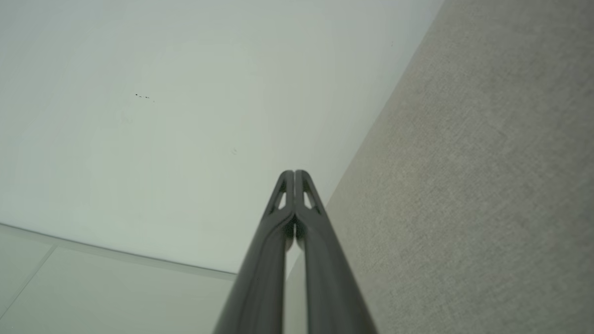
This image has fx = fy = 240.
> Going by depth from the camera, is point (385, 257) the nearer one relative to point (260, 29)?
Yes
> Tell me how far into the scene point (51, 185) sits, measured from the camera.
30 in
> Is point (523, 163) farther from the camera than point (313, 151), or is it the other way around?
Point (313, 151)
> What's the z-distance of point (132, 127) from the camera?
25 in
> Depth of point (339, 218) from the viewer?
16 in
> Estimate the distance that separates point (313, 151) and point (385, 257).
17 in
